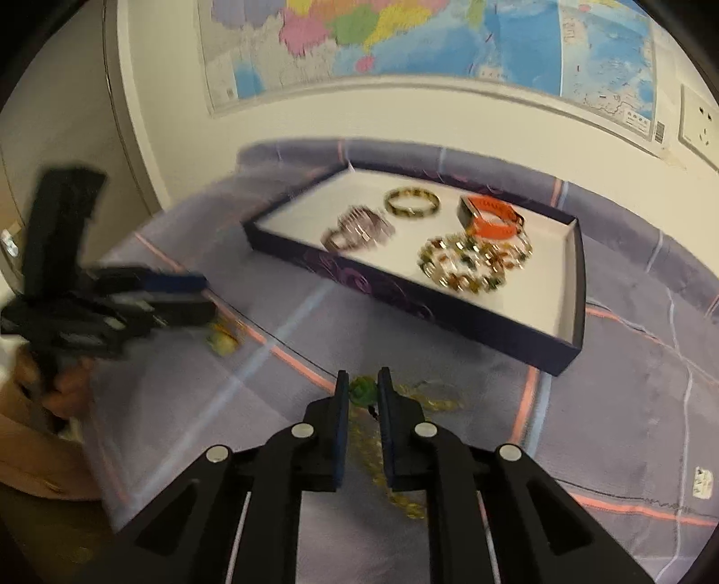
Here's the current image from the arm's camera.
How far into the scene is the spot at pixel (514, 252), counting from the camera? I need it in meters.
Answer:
The distance from the camera to the spot at pixel (514, 252) is 0.216m.
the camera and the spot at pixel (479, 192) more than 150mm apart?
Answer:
Yep
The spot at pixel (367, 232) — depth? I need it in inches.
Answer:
Along the camera's viewing axis, the spot at pixel (367, 232) is 9.2in out.
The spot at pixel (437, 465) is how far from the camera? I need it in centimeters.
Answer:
The spot at pixel (437, 465) lies at roughly 6.3cm from the camera.
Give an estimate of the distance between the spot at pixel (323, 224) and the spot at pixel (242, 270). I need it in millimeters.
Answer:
The direct distance between the spot at pixel (323, 224) and the spot at pixel (242, 270) works out to 96mm.
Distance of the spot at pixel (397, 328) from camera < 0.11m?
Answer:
Nope
